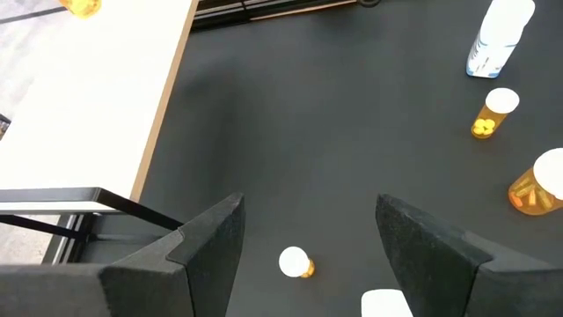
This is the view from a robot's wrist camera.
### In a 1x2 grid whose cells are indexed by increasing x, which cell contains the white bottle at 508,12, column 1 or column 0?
Column 1

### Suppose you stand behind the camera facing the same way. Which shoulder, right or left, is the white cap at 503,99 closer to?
Right

